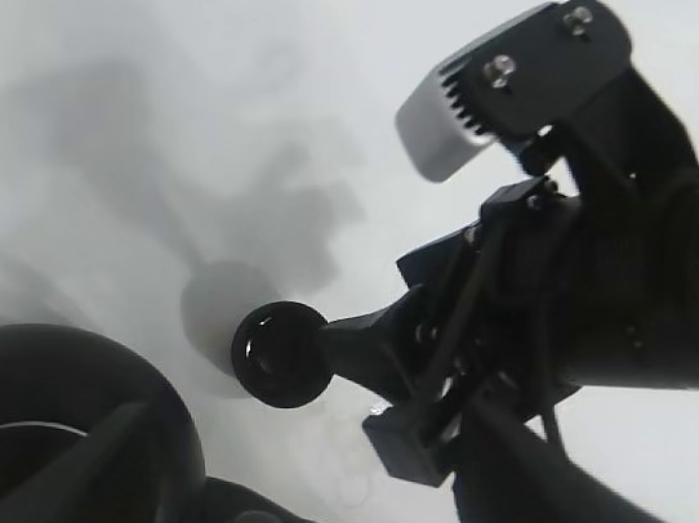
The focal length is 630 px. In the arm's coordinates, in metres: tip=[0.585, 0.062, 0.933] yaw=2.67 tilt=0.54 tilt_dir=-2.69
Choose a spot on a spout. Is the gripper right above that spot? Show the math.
Spout: pixel (234, 522)
Going straight down, the gripper lands at: (174, 378)
Gap right in the picture ≈ 0.020 m
Gap up in the picture ≈ -0.052 m
Picture right, in the arm's axes = (cos(yaw), sin(yaw)) = (cos(2.67), sin(2.67)) = (-0.891, 0.454)
Picture up, in the arm's axes = (-sin(yaw), cos(yaw)) = (-0.454, -0.891)
Move = gap right * picture right + gap up * picture up = 0.020 * (-0.891, 0.454) + (-0.052) * (-0.454, -0.891) = (0.006, 0.055) m
New position = tip + move = (0.585, 0.062) + (0.006, 0.055) = (0.591, 0.117) m
Distance to move = sqrt(0.006^2 + 0.055^2) = 0.055 m
Lined up (within 0.02 m)? 0.055 >= 0.02, so no
